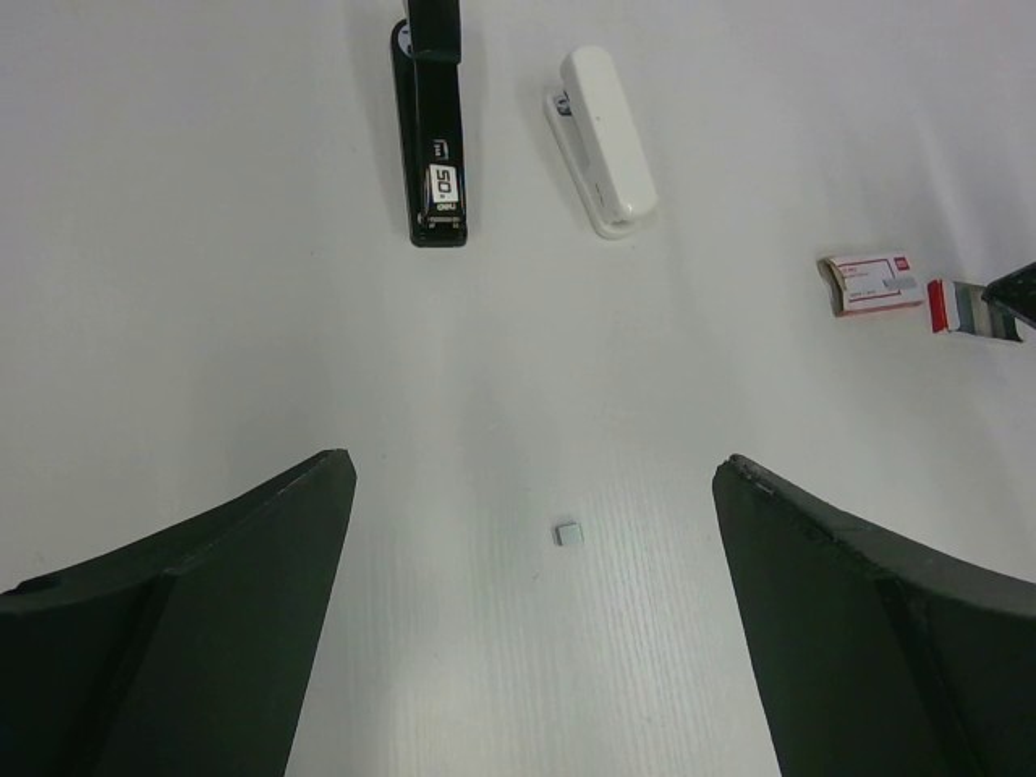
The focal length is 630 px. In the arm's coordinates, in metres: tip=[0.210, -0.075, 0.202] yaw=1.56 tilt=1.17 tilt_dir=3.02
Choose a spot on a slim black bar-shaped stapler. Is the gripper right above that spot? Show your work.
Slim black bar-shaped stapler: pixel (426, 39)
Spot straight below the gripper: (444, 529)
Gap right in the picture ≈ -0.028 m
Gap up in the picture ≈ 0.242 m
Picture right, in the arm's axes = (cos(yaw), sin(yaw)) = (cos(1.56), sin(1.56)) = (0.011, 1.000)
Picture up, in the arm's axes = (-sin(yaw), cos(yaw)) = (-1.000, 0.011)
Move = gap right * picture right + gap up * picture up = -0.028 * (0.011, 1.000) + 0.242 * (-1.000, 0.011) = (-0.242, -0.025) m
New position = tip + move = (0.210, -0.075) + (-0.242, -0.025) = (-0.032, -0.100) m
Distance to move = sqrt((-0.242)^2 + (-0.025)^2) = 0.243 m
Lined up (within 0.02 m)? 0.243 >= 0.02, so no
